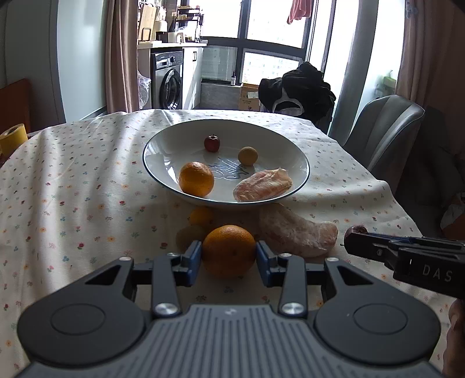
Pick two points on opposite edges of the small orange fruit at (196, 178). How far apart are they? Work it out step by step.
Real size: about 3.8 cm
Edges: (179, 174), (214, 183)
Size in the image = sqrt((214 - 179)^2 + (183 - 174)^2) = 36 px
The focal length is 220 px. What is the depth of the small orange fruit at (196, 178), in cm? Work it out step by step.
Depth = focal length * real size / size in the image = 220 * 3.8 / 36 = 23.2 cm
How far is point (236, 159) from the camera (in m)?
0.313
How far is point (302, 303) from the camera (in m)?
0.061
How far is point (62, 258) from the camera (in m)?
0.155
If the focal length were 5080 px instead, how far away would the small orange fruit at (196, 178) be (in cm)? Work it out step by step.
Depth = focal length * real size / size in the image = 5080 * 3.8 / 36 = 536.2 cm
